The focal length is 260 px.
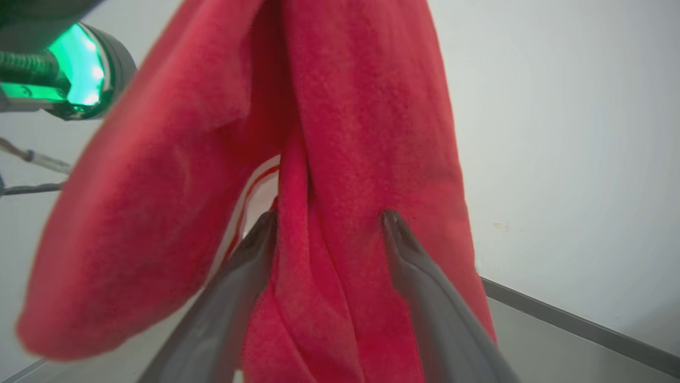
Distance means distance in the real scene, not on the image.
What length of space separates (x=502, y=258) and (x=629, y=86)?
1.278 ft

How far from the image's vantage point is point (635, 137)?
38.0 cm

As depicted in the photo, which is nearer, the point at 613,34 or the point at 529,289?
the point at 613,34

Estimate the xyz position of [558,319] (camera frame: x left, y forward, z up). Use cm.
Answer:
(-48.9, 57.6, -24.4)

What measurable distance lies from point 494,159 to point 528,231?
0.553ft

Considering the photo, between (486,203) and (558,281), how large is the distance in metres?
0.22

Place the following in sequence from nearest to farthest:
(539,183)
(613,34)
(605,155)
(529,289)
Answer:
(613,34) < (605,155) < (539,183) < (529,289)

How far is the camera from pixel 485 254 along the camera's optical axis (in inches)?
25.27

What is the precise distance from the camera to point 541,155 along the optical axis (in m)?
0.48

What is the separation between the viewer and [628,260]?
0.45 m

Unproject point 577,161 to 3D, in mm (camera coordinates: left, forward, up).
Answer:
(-410, 445, 86)

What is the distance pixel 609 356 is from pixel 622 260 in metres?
0.23

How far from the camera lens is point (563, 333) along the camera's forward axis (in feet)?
1.89

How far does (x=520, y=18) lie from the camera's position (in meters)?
0.41

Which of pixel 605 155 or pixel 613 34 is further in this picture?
pixel 605 155

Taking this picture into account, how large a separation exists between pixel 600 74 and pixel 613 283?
1.238 ft

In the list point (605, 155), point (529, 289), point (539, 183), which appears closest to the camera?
point (605, 155)

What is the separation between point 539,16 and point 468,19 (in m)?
0.11

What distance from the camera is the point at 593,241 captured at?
1.557 feet

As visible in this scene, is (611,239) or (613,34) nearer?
(613,34)

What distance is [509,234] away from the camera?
1.913 feet

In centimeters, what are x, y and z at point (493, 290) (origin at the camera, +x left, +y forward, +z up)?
(-38.8, 66.2, -20.0)

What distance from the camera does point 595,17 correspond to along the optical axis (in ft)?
1.16
